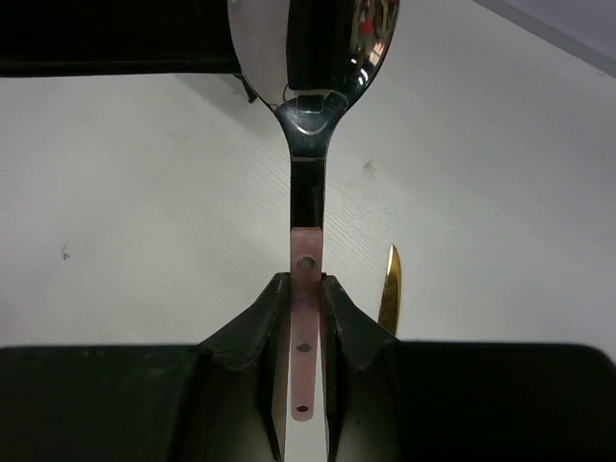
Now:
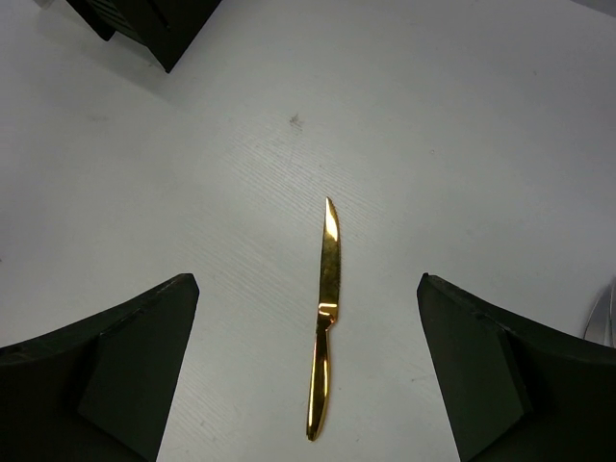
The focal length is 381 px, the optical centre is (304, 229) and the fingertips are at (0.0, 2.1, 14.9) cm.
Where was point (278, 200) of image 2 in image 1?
[345, 241]
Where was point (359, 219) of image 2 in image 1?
[420, 270]
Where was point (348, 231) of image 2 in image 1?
[409, 280]
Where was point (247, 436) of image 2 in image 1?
out of view
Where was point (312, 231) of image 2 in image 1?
[374, 275]
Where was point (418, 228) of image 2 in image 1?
[476, 287]
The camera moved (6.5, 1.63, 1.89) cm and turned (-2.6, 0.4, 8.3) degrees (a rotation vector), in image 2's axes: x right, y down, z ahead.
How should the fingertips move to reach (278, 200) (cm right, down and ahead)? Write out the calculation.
Same point in image 1: (345, 241)
Lens distortion: small
With the camera's turn undone = (345, 241) rotated by (2.6, -0.4, -8.3) degrees = (342, 218)
Parallax in x = 342 − 278 = 64 px
Pixels from centre = 342 − 304 = 38 px
Depth = (focal length × move right − pixels from centre × move ahead) / parallax = (381 × 6.5 − 38 × 1.89) / 64 = (2476.5 − 71.82) / 64 = 2404.68 / 64 = 37.6 cm
Right of the camera = (x − centre x) × depth / focal length = (278 − 304) × 37.6 / 381 = -2.6 cm
Down from the camera = (y − centre y) × depth / focal length = (200 − 229) × 37.6 / 381 = -2.9 cm
From the fingertips = (right, down, depth) − fingertips = (-2.6, -2.9, 37.6) − (0.0, 2.1, 14.9) = (-2.6, -5.0, 22.7) cm
Between the fingers? no
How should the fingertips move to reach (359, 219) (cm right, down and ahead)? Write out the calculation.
Same point in image 1: (420, 270)
Lens distortion: small
With the camera's turn undone = (420, 270) rotated by (2.6, -0.4, -8.3) degrees = (420, 236)
Parallax in x = 420 − 359 = 61 px
Pixels from centre = 420 − 304 = 116 px
Depth = (focal length × move right − pixels from centre × move ahead) / parallax = (381 × 6.5 − 116 × 1.89) / 61 = (2476.5 − 219.24) / 61 = 2257.26 / 61 = 37.0 cm
Right of the camera = (x − centre x) × depth / focal length = (359 − 304) × 37.0 / 381 = 5.3 cm
Down from the camera = (y − centre y) × depth / focal length = (219 − 229) × 37.0 / 381 = -1.0 cm
From the fingertips = (right, down, depth) − fingertips = (5.3, -1.0, 37.0) − (0.0, 2.1, 14.9) = (5.3, -3.1, 22.1) cm
Between the fingers? no
